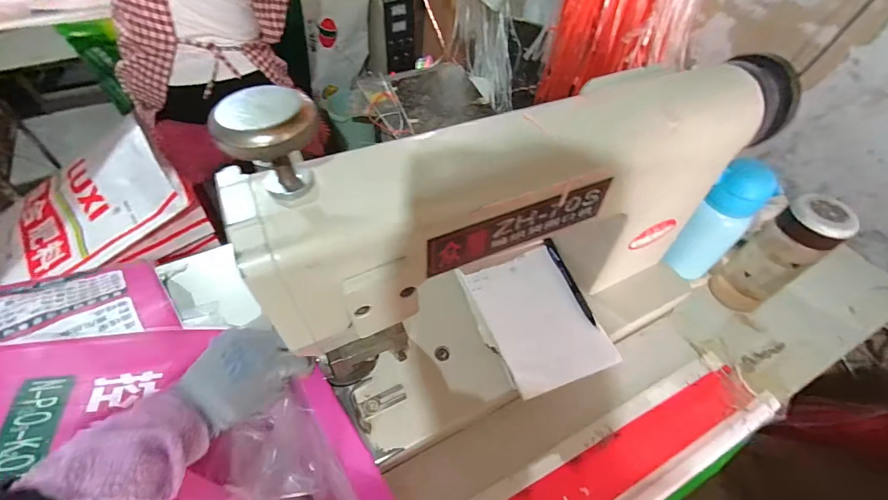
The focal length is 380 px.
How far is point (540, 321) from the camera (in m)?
0.452
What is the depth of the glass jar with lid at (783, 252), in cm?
49.3
